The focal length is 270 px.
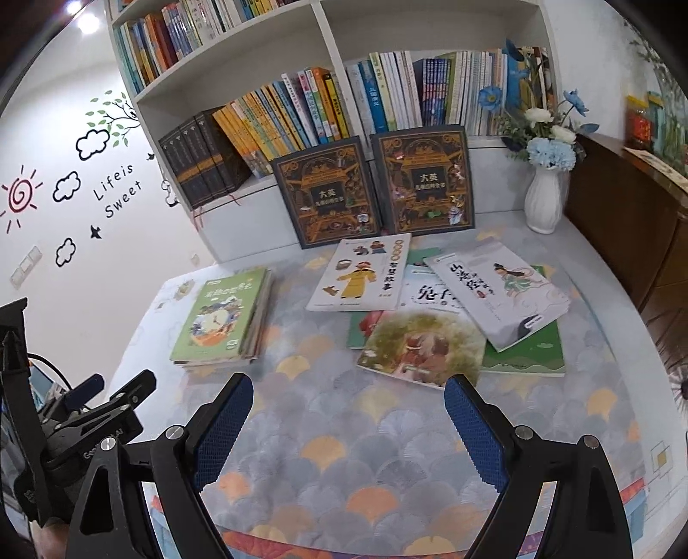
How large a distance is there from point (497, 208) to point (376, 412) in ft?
1.860

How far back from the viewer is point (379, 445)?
28.9 cm

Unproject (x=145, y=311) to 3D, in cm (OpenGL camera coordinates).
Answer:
(-138.3, -4.8, -143.6)

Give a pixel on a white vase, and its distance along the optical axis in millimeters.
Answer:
(544,202), 419 millimeters

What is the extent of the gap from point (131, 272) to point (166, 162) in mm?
1286

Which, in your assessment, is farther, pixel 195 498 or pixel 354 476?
pixel 354 476

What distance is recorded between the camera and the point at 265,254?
27.20 inches

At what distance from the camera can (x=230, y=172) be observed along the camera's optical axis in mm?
557

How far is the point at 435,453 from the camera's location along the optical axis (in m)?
0.263

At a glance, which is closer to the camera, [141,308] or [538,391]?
[538,391]

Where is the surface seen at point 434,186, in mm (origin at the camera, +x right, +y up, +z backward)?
(185, 248, -498)

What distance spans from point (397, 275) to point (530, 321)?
244 mm

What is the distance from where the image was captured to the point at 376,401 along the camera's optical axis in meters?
0.332

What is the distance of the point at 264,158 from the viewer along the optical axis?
55.8 cm

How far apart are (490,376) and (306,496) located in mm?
278

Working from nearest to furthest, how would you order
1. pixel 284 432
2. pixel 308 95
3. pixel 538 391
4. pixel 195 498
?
pixel 195 498 < pixel 538 391 < pixel 284 432 < pixel 308 95

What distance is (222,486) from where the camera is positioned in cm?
28.3

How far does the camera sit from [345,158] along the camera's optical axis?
488 mm
